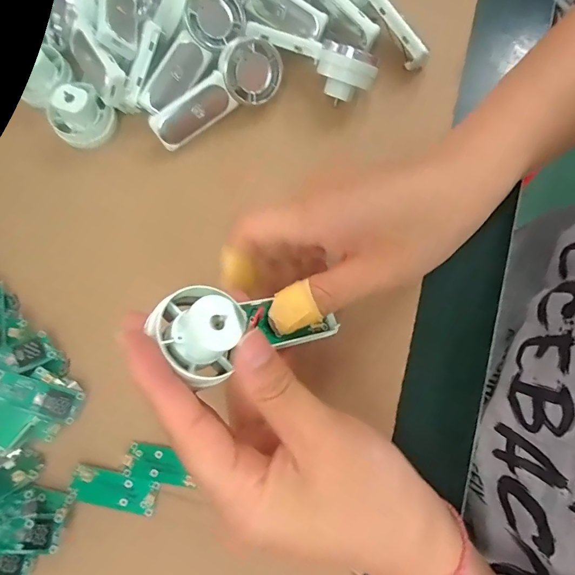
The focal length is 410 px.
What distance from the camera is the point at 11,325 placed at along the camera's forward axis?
0.806 ft

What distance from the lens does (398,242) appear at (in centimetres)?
17.2

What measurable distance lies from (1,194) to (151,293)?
11.9 centimetres

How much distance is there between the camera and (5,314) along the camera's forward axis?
24.8 cm

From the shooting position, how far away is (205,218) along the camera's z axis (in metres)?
0.285

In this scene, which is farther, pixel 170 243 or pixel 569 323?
pixel 170 243

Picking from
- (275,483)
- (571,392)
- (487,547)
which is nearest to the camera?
(275,483)

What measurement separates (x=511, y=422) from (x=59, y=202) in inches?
12.19

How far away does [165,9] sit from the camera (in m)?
0.272

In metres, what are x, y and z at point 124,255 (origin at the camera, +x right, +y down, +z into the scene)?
(-0.109, -0.021, 0.275)

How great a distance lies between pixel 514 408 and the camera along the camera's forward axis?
0.752 feet

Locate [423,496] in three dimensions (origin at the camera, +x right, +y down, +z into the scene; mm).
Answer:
(52, 79, 156)

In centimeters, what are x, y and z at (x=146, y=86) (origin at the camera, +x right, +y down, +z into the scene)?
(-9.3, -13.2, 27.1)

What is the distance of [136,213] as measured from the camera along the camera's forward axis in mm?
279

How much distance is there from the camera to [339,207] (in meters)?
0.176

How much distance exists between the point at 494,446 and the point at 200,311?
7.61 inches

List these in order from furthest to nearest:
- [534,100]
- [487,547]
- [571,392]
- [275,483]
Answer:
[487,547]
[534,100]
[571,392]
[275,483]

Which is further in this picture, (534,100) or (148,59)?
(148,59)

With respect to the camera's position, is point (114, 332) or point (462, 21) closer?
point (114, 332)

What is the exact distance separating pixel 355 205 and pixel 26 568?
0.848 feet

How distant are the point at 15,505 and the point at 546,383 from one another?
0.953 ft

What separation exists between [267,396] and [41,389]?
15.7 centimetres

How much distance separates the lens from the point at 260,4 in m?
0.295
